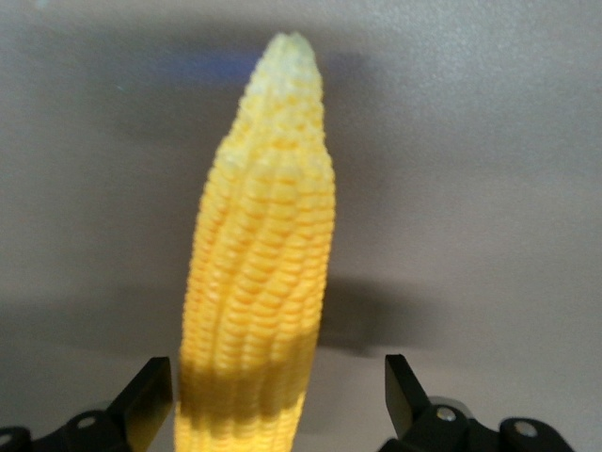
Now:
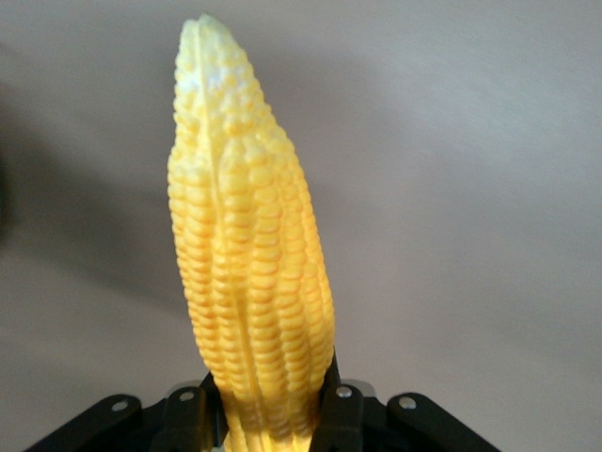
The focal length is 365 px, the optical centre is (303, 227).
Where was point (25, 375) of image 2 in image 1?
out of view
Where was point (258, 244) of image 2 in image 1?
moved
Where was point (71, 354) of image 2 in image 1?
out of view
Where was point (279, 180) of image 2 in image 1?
moved
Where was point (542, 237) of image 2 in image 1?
[375, 124]
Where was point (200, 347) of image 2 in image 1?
moved
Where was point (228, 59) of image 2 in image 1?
moved
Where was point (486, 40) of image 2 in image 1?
out of view
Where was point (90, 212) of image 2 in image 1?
out of view
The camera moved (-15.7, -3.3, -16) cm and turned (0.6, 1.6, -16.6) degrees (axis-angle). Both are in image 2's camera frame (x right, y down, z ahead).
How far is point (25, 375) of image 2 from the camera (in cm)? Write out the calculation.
Match in image 1: out of view, so can't triangulate
Estimated depth ~ 42.2 cm
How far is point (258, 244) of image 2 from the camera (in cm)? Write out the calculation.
Match in image 1: it moved, so can't triangulate
Estimated depth ~ 10.7 cm
